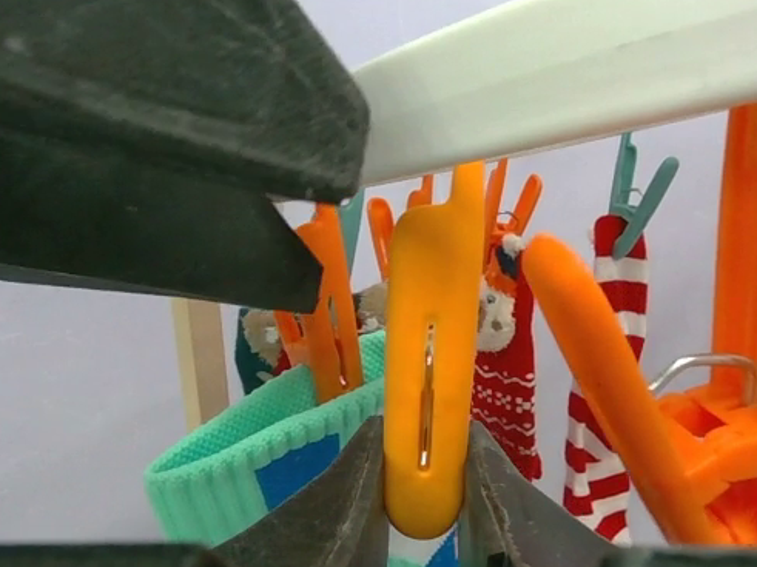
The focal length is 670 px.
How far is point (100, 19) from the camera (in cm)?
6.9
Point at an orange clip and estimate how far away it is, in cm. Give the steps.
Location: (437, 247)
Edges: (426, 538), (438, 206)
Size in the image = sqrt((438 - 426)^2 + (538 - 206)^2) = 332 px
True size ≈ 5.8 cm
Distance = focal length * true size / size in the image = 670 * 5.8 / 332 = 11.7 cm
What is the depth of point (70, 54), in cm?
6.8
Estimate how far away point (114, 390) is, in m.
0.629
